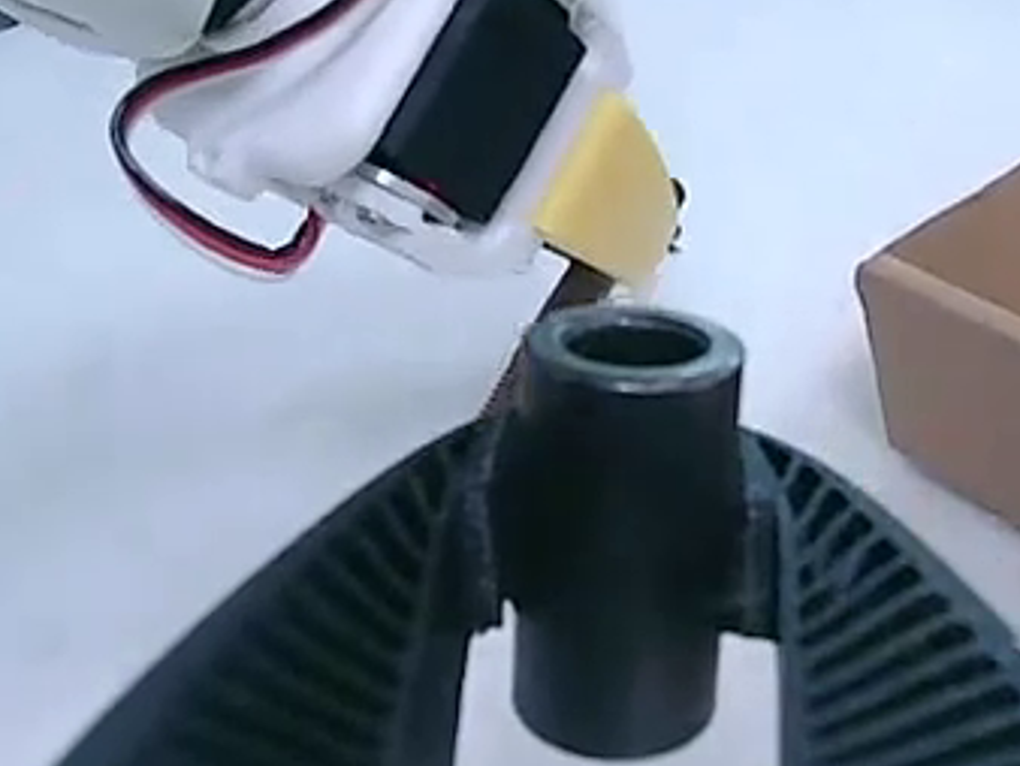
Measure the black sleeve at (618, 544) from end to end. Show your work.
Physical span ≈ 4.1 cm
Opposite edges: (618, 306), (618, 758)
Span in the image = 758 - 306 = 452 px
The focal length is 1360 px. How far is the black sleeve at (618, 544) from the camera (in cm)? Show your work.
Distance = focal length × physical span / span in the image = 1360 × 4.1 / 452 = 12.3 cm
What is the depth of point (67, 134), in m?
0.540
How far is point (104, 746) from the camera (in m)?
0.086
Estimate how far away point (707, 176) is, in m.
0.388
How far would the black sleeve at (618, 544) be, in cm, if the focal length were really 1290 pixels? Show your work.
Distance = focal length × physical span / span in the image = 1290 × 4.1 / 452 = 11.7 cm
